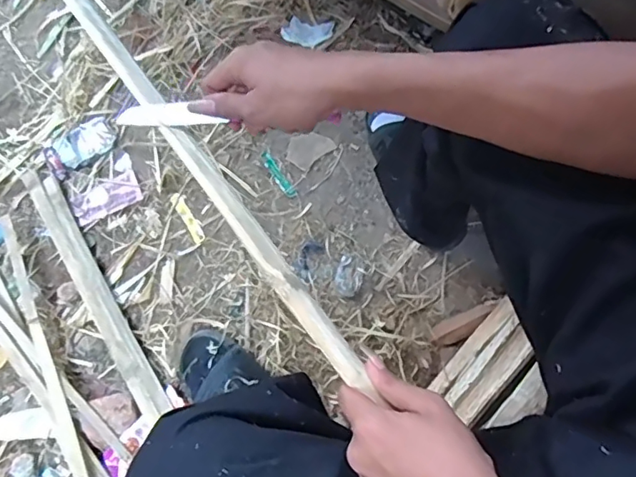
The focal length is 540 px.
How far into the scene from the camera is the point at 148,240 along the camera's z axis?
2.909 ft

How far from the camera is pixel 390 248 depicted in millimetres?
866

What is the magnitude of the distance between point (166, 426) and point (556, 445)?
0.930ft

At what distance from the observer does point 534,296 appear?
444mm

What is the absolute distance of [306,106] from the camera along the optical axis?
39.2 cm

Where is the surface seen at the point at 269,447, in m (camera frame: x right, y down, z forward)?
(-0.033, 0.141, 0.366)

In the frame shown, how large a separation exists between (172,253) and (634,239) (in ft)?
2.24

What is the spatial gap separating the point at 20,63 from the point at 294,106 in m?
0.80

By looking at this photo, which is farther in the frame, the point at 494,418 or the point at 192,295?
the point at 192,295

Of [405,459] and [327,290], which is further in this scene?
[327,290]

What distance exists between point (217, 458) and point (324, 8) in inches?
31.54

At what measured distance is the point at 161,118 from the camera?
45.5 centimetres

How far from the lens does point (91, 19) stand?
48.3 centimetres

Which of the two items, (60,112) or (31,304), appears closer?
(31,304)

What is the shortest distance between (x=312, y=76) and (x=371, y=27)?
608 mm

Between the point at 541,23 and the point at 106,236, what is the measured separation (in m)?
0.72

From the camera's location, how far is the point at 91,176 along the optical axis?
90.7cm

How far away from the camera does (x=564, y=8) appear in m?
0.39

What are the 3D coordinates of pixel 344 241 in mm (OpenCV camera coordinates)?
(43, 5, 874)

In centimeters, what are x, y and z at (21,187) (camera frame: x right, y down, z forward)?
(-49.6, -8.5, 90.9)

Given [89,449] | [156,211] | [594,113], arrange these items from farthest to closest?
[156,211] → [89,449] → [594,113]

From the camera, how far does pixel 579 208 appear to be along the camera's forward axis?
0.38 meters

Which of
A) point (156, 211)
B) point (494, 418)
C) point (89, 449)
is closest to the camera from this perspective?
point (494, 418)
